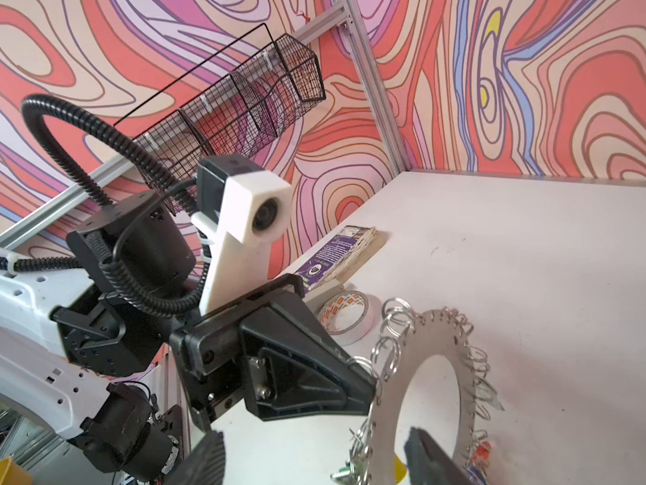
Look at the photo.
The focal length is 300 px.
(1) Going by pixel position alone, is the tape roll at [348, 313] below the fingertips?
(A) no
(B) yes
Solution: A
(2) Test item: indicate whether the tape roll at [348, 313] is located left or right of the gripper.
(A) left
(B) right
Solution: B
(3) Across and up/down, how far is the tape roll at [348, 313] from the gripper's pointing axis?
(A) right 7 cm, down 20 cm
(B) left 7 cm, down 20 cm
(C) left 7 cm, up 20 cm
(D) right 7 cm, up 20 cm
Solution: A
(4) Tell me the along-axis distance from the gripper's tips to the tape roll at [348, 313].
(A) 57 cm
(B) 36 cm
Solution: B
